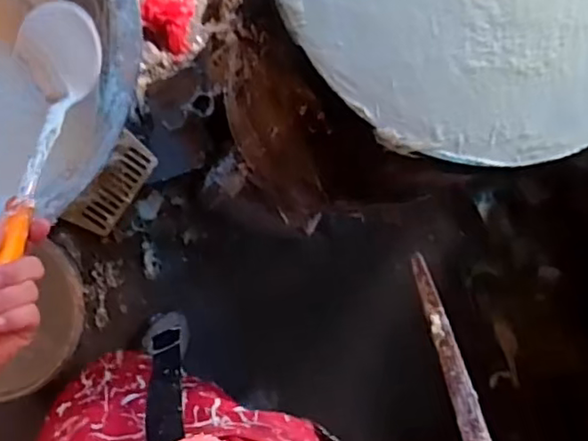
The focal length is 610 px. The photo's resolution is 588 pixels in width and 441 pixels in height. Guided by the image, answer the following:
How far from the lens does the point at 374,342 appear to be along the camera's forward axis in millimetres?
1476

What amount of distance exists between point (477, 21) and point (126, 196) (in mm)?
462

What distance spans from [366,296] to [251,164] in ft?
2.147

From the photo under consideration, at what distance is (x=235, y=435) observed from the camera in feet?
1.554

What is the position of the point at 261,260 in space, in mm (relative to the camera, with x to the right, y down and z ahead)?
(-87, 96, 1452)

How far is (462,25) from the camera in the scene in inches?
22.40

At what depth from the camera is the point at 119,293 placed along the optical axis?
1287 millimetres

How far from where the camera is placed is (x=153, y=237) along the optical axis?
4.315ft

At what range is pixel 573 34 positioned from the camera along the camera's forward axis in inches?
23.45

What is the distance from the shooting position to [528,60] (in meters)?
0.586

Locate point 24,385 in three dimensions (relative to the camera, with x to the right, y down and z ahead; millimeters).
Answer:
(-400, 245, 843)

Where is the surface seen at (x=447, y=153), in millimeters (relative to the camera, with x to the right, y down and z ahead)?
(126, -57, 570)

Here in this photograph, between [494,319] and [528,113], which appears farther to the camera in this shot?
[494,319]

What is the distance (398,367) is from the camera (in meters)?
1.460

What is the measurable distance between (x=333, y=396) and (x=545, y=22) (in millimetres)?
1067

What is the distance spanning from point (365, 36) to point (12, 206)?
331 millimetres

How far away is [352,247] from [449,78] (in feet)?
2.984

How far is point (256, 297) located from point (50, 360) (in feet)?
2.175

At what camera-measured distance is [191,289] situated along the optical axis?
4.427 feet
